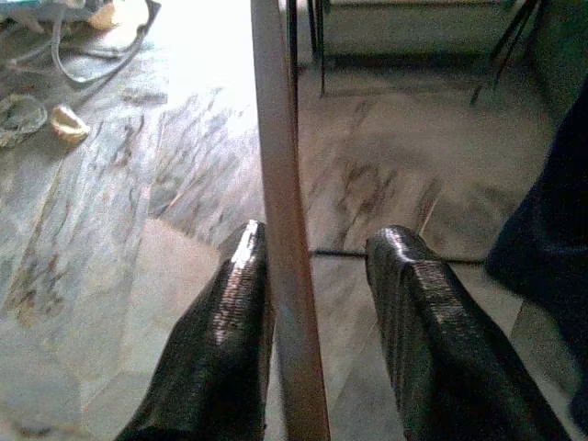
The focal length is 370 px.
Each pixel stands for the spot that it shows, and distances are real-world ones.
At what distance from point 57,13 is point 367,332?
1.36 m

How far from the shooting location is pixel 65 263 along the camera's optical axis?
914 millimetres

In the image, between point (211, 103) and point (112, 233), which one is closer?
point (112, 233)

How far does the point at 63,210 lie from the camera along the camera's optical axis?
1.01 meters

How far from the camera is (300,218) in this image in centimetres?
7.4

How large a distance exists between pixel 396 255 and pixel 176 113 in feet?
4.16

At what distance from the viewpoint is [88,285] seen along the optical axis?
0.87 meters

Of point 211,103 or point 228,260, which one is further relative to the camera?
point 211,103

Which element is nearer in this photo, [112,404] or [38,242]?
[112,404]

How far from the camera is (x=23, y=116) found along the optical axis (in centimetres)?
126.1

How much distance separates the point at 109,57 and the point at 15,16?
0.34 metres

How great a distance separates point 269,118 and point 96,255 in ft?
3.22

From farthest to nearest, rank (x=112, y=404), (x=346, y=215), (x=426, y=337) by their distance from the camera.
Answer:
(x=346, y=215), (x=112, y=404), (x=426, y=337)

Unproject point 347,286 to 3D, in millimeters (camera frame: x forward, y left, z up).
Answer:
(827, -117, -155)

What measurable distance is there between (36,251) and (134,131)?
1.506 ft

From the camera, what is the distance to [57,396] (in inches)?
29.15

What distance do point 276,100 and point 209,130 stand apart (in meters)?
1.15

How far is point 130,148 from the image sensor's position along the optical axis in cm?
114.3

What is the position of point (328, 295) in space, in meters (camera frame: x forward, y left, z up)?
(0.819, -0.074, -0.173)

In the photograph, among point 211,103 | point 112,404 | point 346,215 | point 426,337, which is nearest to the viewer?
point 426,337

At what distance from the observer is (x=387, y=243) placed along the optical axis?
88mm

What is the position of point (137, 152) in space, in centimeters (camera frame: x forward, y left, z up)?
(112.9, 47.8, 19.2)

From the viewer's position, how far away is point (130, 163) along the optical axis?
3.623ft
